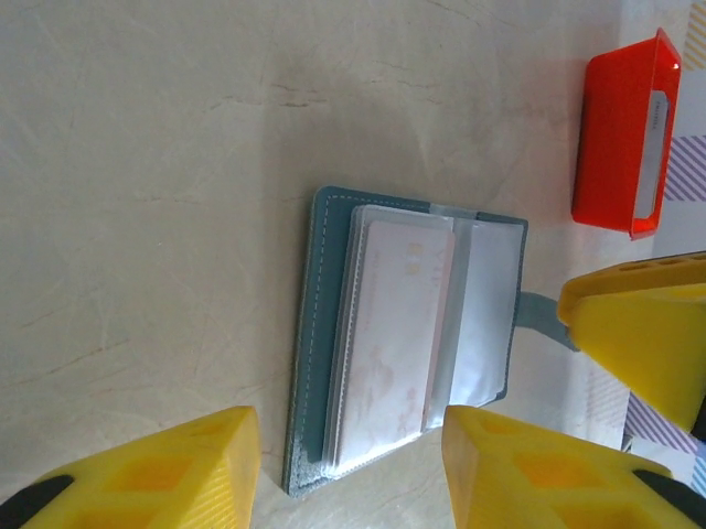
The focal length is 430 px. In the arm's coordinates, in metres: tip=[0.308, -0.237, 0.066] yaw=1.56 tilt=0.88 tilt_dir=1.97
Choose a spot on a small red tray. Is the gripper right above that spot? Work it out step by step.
Small red tray: pixel (623, 76)
Where the gripper would land: (230, 375)
Error right in the picture ≈ 0.269 m
Error up in the picture ≈ 0.128 m
Picture right, in the arm's axes = (cos(yaw), sin(yaw)) = (cos(1.56), sin(1.56)) = (0.011, 1.000)
Picture up, in the arm's axes = (-sin(yaw), cos(yaw)) = (-1.000, 0.011)
Move = error right × picture right + error up × picture up = 0.269 × (0.011, 1.000) + 0.128 × (-1.000, 0.011) = (-0.125, 0.270) m
Goal = tip + move = (0.308, -0.237) + (-0.125, 0.270) = (0.183, 0.033) m
Length of the move = √((-0.125)² + 0.270²) = 0.298 m
Lined up (within 0.02 m)? 0.298 ≥ 0.02, so no
